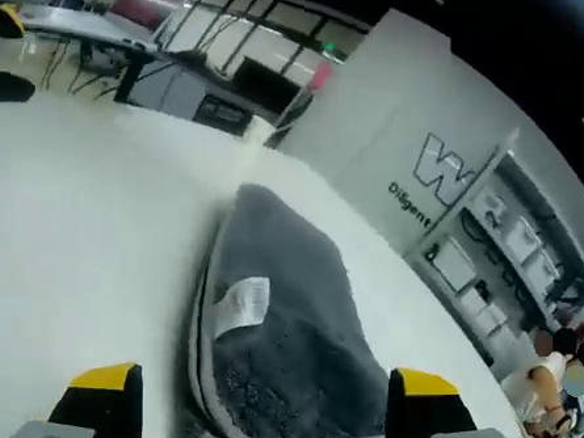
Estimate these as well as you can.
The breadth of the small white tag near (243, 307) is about 3.6 centimetres.
